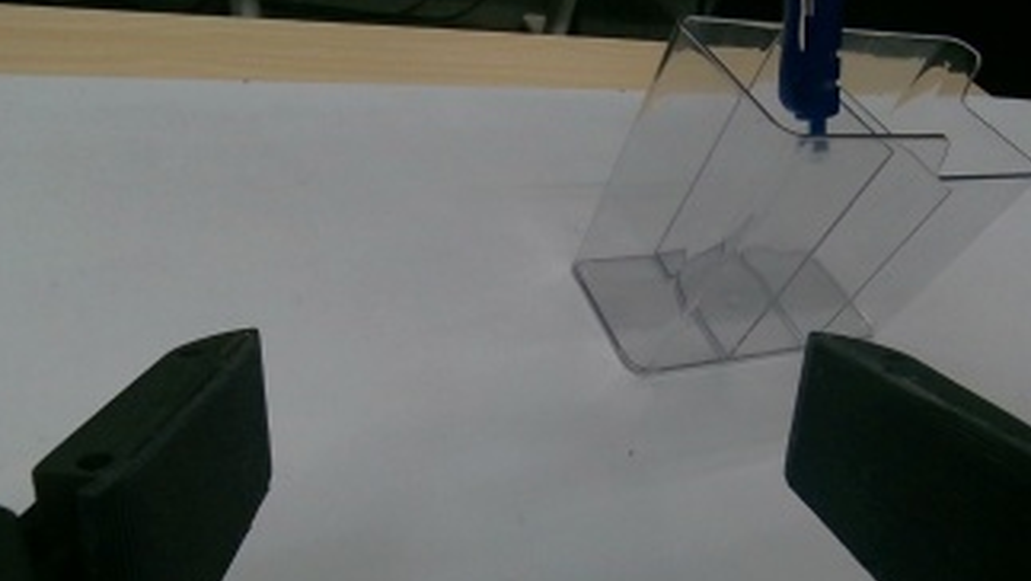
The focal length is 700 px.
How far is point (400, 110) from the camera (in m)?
0.32
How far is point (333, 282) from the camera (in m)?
0.25
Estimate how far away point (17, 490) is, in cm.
17.6
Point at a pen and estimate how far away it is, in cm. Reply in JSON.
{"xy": [809, 55], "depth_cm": 20.5}
